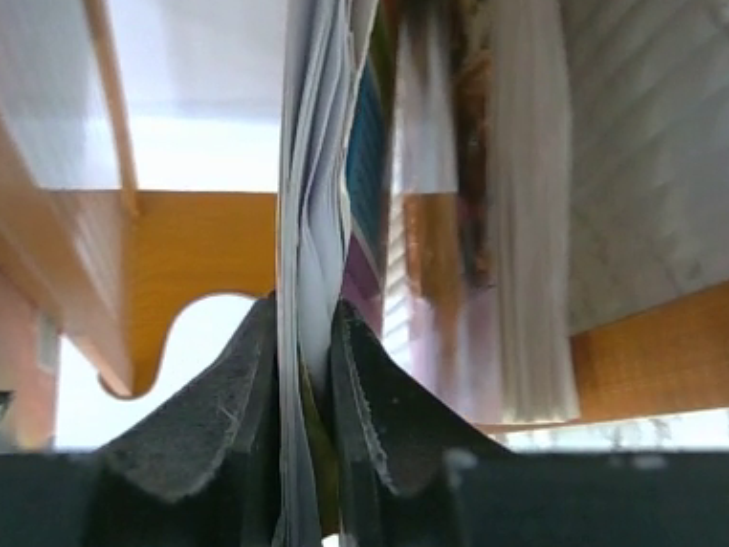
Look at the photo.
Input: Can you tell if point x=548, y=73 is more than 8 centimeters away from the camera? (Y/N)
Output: Y
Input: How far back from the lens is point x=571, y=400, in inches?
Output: ~6.7 inches
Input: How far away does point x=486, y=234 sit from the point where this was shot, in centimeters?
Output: ~17.8 centimeters
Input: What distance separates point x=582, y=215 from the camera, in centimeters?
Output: ~21.9 centimeters
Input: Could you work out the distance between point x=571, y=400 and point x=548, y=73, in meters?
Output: ~0.076 meters
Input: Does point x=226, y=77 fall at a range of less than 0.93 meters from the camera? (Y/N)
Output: Y
